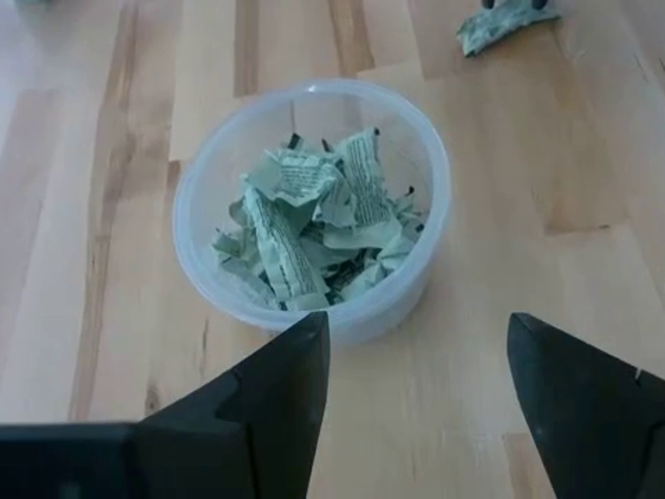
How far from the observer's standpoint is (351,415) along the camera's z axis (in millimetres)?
213

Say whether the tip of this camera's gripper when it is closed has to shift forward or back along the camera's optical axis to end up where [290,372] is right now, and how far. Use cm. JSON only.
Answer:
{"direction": "back", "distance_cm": 3.2}

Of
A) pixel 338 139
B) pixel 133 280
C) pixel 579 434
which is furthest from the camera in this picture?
pixel 133 280

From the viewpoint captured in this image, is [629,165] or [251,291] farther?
[629,165]

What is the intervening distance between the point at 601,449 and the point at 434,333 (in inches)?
6.08

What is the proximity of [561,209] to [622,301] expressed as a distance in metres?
0.056

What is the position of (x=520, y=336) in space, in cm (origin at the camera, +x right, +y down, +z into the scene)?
(4.1, 1.9, 9.4)

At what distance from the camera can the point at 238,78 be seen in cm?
32.6

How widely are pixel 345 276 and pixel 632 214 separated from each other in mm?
160

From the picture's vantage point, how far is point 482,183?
246 mm

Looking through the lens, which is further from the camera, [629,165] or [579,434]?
[629,165]

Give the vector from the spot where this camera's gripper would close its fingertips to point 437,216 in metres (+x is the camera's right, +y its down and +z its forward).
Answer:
(0.015, -0.032, 0.045)

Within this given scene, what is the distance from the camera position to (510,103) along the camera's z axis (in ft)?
0.868

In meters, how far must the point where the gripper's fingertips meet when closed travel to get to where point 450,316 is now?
0.119

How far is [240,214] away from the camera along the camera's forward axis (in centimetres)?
18.5

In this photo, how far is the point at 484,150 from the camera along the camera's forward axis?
0.255 m

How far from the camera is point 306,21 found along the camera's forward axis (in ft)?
1.101

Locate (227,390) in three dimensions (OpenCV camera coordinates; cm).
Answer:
(-1.5, 2.1, 6.9)

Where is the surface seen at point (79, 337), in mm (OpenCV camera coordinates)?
(-141, 50, 267)

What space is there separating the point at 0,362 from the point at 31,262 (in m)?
0.062

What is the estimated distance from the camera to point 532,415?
0.088 meters

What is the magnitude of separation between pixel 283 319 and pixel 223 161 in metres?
0.080

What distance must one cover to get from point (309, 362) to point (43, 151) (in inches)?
13.17

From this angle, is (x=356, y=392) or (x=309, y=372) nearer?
(x=309, y=372)

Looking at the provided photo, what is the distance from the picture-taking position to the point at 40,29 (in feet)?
1.322

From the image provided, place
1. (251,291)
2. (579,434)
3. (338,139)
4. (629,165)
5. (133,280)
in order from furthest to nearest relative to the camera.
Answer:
(133,280) > (629,165) > (338,139) > (251,291) > (579,434)

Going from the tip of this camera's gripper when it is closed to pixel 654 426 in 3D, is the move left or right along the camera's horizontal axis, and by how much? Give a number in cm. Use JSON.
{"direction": "right", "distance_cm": 2.0}
